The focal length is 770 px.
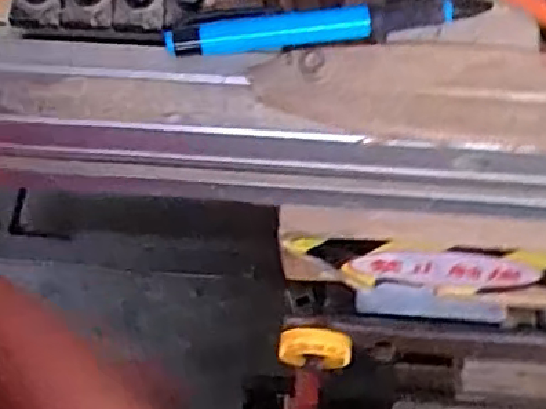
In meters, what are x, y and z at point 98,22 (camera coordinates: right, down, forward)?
(-0.068, -0.071, 0.303)

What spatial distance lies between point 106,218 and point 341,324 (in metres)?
0.894

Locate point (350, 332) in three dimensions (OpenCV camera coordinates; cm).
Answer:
(5.2, 8.4, 51.2)

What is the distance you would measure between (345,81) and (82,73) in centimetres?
10.1

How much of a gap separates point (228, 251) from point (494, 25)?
1.056 m

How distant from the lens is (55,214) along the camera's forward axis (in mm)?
1323

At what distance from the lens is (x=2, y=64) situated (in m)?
0.303

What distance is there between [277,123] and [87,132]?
3.05 inches

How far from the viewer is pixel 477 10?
30.2 cm

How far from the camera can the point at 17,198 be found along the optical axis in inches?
51.32

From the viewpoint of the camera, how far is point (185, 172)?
34.6cm

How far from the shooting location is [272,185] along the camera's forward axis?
34.7cm

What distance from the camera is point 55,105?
30.5cm

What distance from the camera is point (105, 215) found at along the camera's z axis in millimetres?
1334

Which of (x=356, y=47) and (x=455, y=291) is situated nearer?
(x=356, y=47)

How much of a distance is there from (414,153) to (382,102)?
0.028 meters

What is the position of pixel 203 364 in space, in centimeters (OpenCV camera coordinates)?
(-12.4, 28.8, 142.0)

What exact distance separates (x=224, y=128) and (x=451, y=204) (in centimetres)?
11.6

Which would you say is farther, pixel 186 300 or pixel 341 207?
pixel 186 300

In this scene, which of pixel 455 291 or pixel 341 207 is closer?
pixel 341 207

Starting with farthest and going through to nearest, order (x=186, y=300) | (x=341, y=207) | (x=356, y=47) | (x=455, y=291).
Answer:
(x=186, y=300), (x=455, y=291), (x=341, y=207), (x=356, y=47)

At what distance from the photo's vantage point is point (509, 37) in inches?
11.79

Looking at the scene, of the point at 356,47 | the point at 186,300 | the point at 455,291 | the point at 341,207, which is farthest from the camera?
the point at 186,300
